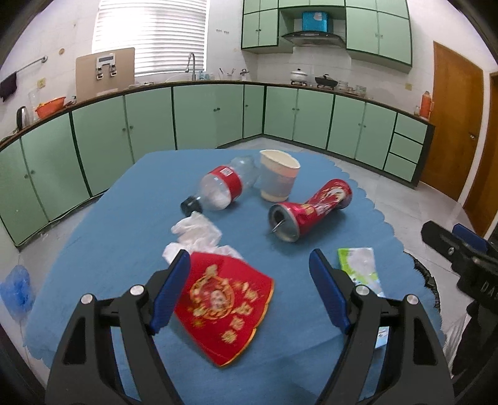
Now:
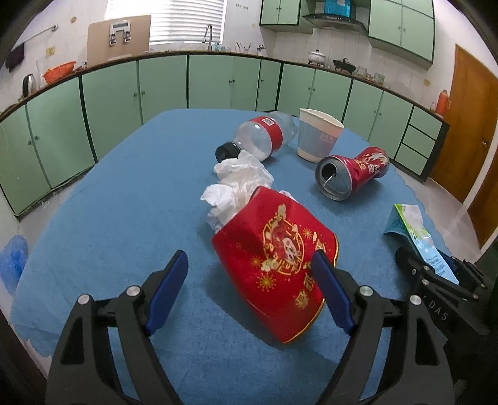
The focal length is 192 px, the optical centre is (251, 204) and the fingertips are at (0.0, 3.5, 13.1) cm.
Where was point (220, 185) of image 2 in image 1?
[176, 244]
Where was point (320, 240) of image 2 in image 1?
[252, 289]
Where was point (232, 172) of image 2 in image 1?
[186, 232]
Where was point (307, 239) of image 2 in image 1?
[237, 290]
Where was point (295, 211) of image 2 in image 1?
[228, 267]
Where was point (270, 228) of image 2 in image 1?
[199, 285]
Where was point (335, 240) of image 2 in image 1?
[272, 285]
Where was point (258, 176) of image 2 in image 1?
[207, 234]
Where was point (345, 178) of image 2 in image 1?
[293, 224]
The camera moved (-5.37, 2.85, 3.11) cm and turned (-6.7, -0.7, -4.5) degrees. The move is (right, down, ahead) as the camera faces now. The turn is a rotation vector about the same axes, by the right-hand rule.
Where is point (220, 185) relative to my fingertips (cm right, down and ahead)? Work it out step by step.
Match in image 1: (176, 244)
Lens distortion: too large to triangulate
Depth ~ 15.7 cm
Right of the camera = (x - centre x) * depth / focal length = (220 - 251) * 15.7 / 192 = -2.5 cm
Down from the camera = (y - centre y) * depth / focal length = (185 - 204) * 15.7 / 192 = -1.6 cm
Offset = (right, down, depth) - fingertips = (-2.5, -1.6, 15.7) - (0.0, 3.5, 13.1) = (-2.5, -5.1, 2.6) cm
If I closed now, would that point be between the fingertips? no
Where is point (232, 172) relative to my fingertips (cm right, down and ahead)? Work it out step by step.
Match in image 1: (186, 232)
Lens distortion: too large to triangulate
Depth ~ 16.8 cm
Right of the camera = (x - centre x) * depth / focal length = (232 - 251) * 16.8 / 192 = -1.7 cm
Down from the camera = (y - centre y) * depth / focal length = (172 - 204) * 16.8 / 192 = -2.8 cm
Offset = (right, down, depth) - fingertips = (-1.7, -2.8, 16.8) - (0.0, 3.5, 13.1) = (-1.7, -6.3, 3.7) cm
If I closed now, would that point be between the fingertips? no
